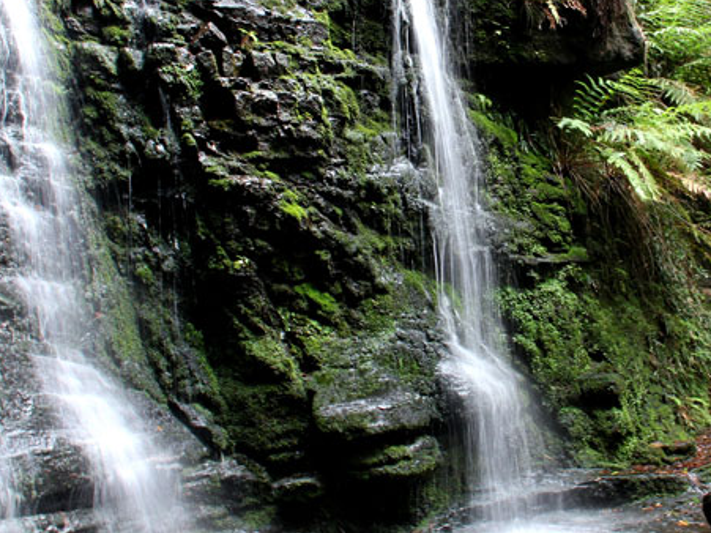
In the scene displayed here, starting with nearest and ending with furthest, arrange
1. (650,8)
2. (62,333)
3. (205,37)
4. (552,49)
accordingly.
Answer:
(62,333) → (205,37) → (552,49) → (650,8)

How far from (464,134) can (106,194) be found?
3.21 metres

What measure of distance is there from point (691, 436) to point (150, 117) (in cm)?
526

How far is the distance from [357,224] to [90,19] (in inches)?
92.9

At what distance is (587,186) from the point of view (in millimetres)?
7541

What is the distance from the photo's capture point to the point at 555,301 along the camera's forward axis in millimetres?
6772

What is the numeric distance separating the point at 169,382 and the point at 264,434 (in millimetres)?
685

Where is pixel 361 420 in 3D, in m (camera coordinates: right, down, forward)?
(0.04, 0.95, 4.87)

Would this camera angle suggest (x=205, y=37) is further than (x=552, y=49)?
No

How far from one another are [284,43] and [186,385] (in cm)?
267

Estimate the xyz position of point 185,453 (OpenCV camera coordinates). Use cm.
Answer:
(-102, 113, 483)

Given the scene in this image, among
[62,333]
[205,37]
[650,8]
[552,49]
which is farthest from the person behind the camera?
[650,8]

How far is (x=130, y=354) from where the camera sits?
5015 millimetres

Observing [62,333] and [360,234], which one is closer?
[62,333]

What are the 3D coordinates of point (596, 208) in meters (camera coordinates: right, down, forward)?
(2.34, -0.56, 7.53)

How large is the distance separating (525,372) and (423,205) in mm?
1568

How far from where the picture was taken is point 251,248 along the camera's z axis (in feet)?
17.4

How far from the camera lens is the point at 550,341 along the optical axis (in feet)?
21.4

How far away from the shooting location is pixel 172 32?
5.73m

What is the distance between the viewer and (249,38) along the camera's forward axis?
19.2 feet

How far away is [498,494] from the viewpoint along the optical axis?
538 centimetres

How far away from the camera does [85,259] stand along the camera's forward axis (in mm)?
5027
